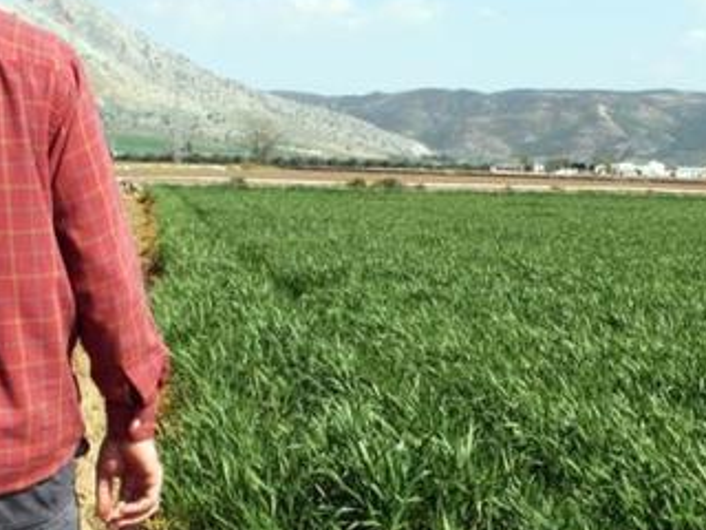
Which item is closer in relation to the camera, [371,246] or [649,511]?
[649,511]

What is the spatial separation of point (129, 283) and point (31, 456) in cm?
39

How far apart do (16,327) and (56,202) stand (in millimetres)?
260

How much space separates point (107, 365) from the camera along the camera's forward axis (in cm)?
283

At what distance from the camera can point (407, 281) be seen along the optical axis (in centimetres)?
1701

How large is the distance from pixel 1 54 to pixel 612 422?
513 cm

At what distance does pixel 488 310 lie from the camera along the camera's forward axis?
13401mm

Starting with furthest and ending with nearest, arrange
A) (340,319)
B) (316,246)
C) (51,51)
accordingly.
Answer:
1. (316,246)
2. (340,319)
3. (51,51)

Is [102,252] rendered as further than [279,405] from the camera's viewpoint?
No

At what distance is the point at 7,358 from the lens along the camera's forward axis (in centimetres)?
271

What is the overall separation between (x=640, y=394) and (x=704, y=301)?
7077 mm

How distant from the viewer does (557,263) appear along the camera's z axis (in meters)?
21.2

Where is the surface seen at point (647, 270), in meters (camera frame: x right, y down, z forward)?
(4.49, 0.08, 20.27)

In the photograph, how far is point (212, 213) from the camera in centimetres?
3478

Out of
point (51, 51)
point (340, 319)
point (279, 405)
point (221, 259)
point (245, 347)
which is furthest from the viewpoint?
point (221, 259)

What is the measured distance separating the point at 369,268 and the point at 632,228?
687 inches

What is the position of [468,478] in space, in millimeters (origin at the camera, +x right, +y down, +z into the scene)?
(529, 972, 6106)

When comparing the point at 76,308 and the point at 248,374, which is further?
the point at 248,374

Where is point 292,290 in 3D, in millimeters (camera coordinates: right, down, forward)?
(-733, 319, 16820)

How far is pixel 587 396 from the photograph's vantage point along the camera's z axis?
846 centimetres

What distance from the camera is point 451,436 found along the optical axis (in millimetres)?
6871

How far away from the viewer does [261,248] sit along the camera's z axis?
22.8 m

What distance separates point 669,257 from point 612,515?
60.0 ft
